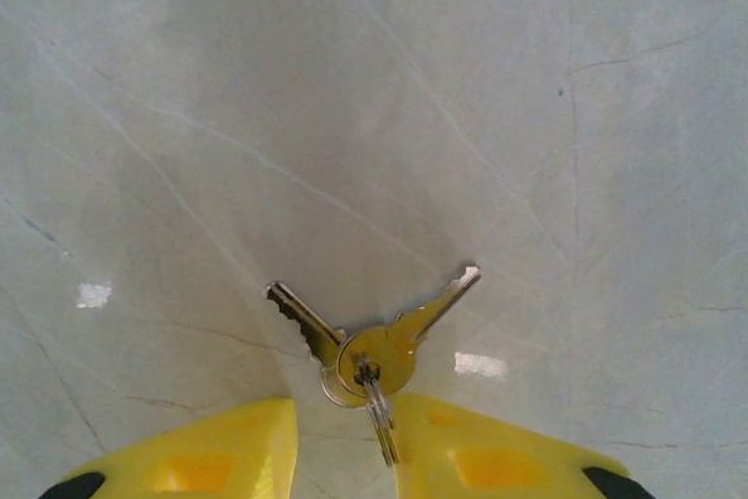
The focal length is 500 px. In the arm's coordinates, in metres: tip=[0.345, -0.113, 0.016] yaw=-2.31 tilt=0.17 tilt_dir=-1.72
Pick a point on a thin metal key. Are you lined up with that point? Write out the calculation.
Thin metal key: at (365, 363)
Spot straight below the gripper: (341, 417)
Gap right in the image ≈ 0.004 m
Gap up in the image ≈ 0.013 m
Image right, in the arm's axes = (cos(yaw), sin(yaw)) = (cos(-2.31), sin(-2.31)) = (-0.674, -0.739)
Image up, in the arm's axes = (-sin(yaw), cos(yaw)) = (0.739, -0.674)
Move = gap right × image right + gap up × image up = 0.004 × (-0.674, -0.739) + 0.013 × (0.739, -0.674) = (0.007, -0.012) m
Target = tip + move = (0.345, -0.113) + (0.007, -0.012) = (0.352, -0.125) m
Length of the move = √(0.007² + (-0.012)²) = 0.014 m
Lined up (within 0.02 m)? 0.014 < 0.02, so yes
